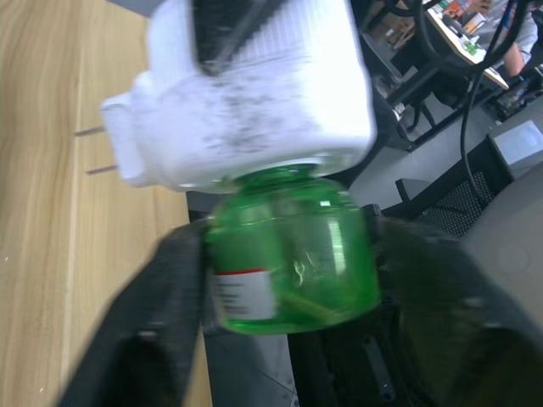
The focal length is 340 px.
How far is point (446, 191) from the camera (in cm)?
50.4
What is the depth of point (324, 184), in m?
0.086
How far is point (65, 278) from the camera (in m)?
0.236
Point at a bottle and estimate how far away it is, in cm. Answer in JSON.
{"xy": [292, 259], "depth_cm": 8.3}
